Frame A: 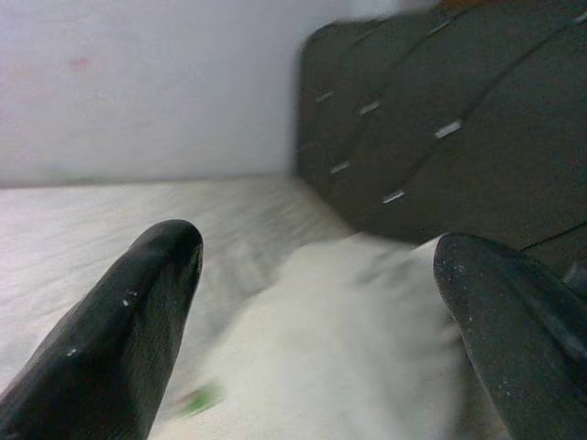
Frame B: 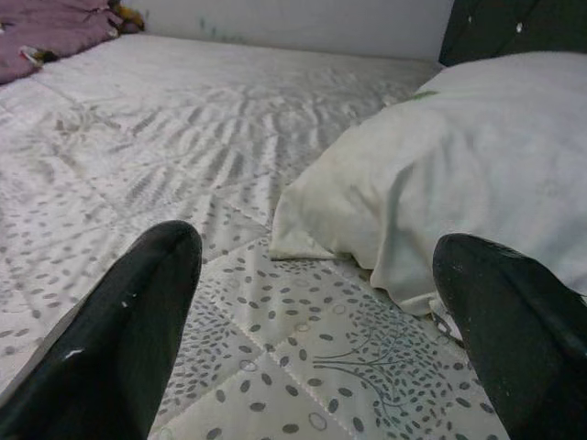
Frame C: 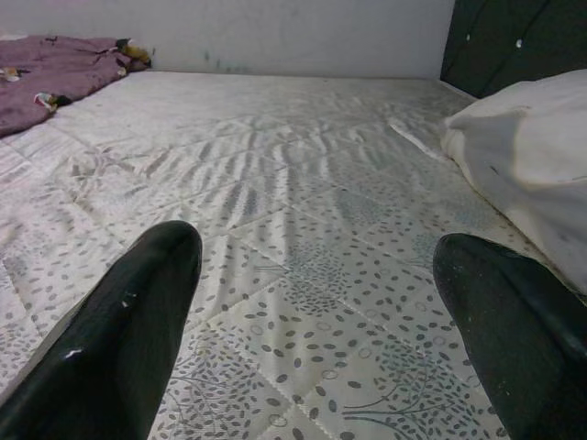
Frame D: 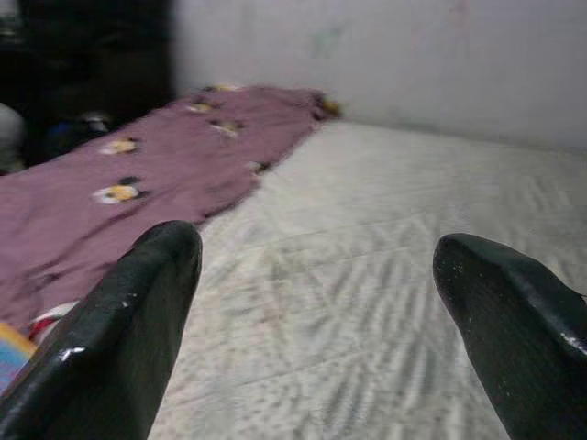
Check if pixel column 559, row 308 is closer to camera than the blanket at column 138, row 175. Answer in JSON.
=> {"estimate": true}
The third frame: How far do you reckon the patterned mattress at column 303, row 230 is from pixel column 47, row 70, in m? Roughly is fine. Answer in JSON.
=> {"estimate_m": 1.06}
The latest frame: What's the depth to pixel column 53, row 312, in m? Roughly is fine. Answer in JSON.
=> {"estimate_m": 0.53}
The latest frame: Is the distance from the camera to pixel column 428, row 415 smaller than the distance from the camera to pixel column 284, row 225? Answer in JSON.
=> {"estimate": true}
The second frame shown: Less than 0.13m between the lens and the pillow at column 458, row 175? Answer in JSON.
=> {"estimate": false}
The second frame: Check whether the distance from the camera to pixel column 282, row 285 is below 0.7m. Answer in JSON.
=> {"estimate": true}
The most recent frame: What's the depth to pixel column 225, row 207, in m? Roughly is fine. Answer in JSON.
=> {"estimate_m": 0.83}
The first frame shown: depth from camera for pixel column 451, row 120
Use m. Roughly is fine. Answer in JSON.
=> {"estimate_m": 0.64}
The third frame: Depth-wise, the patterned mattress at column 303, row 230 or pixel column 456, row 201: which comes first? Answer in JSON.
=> {"estimate": "patterned mattress at column 303, row 230"}
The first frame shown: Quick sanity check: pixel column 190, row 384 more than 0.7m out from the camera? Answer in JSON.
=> {"estimate": false}
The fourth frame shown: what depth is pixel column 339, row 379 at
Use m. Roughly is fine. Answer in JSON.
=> {"estimate_m": 0.47}
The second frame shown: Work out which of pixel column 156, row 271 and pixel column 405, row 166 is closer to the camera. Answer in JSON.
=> {"estimate": "pixel column 156, row 271"}
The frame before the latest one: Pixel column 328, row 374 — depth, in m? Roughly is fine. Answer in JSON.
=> {"estimate_m": 0.27}
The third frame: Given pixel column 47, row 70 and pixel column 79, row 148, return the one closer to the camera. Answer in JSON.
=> {"estimate": "pixel column 79, row 148"}
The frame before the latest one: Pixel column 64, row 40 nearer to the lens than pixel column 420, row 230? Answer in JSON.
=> {"estimate": false}
